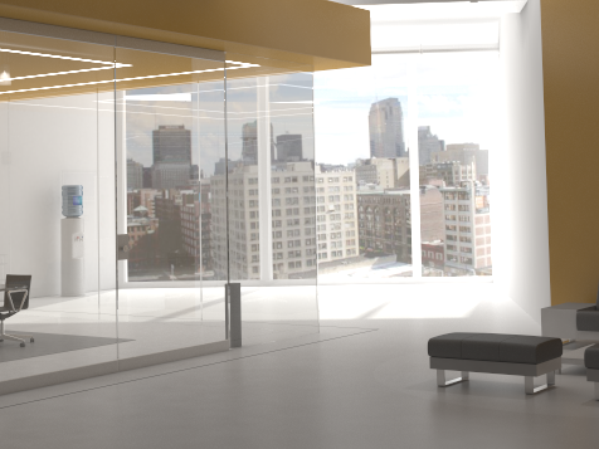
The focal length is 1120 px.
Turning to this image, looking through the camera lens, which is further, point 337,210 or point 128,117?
point 337,210

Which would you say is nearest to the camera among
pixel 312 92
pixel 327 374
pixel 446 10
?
pixel 327 374

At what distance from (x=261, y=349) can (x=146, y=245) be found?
1.94 metres

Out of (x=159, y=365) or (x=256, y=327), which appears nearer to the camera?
(x=159, y=365)

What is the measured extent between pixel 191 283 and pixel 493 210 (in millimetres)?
9685

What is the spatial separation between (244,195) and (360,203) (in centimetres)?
875

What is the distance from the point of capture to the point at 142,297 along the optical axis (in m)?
11.3

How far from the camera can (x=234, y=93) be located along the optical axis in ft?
40.8

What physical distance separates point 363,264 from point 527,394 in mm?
11999

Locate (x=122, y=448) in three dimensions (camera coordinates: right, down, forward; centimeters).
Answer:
(-117, 148, 758)

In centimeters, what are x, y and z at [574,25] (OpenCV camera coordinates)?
(315, -228, 1262)

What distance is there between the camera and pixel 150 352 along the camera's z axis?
1134 centimetres

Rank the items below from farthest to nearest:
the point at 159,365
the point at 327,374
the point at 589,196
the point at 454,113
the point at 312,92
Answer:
the point at 454,113 > the point at 312,92 > the point at 589,196 > the point at 159,365 > the point at 327,374

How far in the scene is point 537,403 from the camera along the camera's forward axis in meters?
8.83

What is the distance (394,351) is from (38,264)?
3.93 metres

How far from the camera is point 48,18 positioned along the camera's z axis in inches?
388

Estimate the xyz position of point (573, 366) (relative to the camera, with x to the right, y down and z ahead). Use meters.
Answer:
(2.58, 1.33, 10.62)

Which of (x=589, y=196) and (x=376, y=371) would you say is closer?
(x=376, y=371)

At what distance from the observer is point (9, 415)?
8.84m

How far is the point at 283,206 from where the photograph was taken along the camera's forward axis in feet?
43.3

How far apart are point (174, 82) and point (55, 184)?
197 centimetres

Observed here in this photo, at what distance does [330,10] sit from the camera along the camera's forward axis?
13.1 meters

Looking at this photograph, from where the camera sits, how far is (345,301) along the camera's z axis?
703 inches
